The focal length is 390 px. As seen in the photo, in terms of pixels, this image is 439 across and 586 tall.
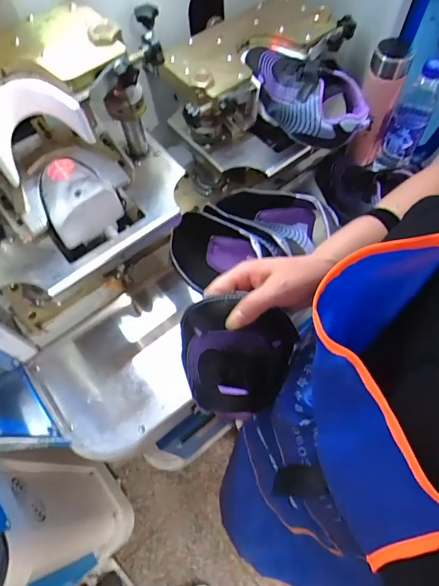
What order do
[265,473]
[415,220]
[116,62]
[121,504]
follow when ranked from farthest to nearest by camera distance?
[121,504], [265,473], [116,62], [415,220]

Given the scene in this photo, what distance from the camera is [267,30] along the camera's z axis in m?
0.673

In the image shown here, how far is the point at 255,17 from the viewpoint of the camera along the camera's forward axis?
663 millimetres

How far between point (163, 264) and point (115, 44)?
36.5cm

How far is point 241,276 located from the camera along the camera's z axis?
379 mm

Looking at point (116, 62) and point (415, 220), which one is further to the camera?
point (116, 62)

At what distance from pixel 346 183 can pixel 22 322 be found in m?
0.658

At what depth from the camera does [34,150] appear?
577mm

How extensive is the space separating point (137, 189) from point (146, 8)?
29.9 cm

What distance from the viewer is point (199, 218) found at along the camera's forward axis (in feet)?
2.221

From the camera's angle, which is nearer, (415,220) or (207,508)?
(415,220)

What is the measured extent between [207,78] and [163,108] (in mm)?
218

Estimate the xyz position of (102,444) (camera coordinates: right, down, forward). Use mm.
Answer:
(-180, 234, 599)

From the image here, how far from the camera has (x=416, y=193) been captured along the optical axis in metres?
0.431

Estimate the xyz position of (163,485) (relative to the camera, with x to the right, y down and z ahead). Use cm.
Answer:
(-19.3, 66.2, 133.4)

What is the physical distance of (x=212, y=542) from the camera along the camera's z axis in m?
1.249

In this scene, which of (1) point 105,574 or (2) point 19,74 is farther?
(1) point 105,574

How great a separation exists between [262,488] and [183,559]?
0.830 metres

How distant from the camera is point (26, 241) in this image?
0.548 metres

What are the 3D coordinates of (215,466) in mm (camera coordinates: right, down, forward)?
(-14, 598, 1344)

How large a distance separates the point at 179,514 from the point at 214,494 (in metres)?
0.130

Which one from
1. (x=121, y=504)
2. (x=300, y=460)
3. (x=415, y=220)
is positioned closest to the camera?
(x=415, y=220)

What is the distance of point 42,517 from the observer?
2.387 feet
